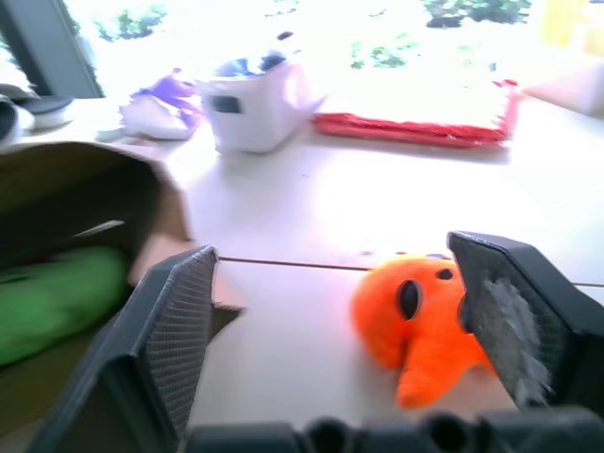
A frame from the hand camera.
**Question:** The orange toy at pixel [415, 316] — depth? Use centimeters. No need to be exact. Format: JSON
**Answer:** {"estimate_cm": 19}

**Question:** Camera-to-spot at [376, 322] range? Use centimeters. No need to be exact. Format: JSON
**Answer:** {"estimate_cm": 20}

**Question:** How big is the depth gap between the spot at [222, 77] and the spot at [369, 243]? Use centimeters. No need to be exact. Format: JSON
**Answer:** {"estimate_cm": 11}

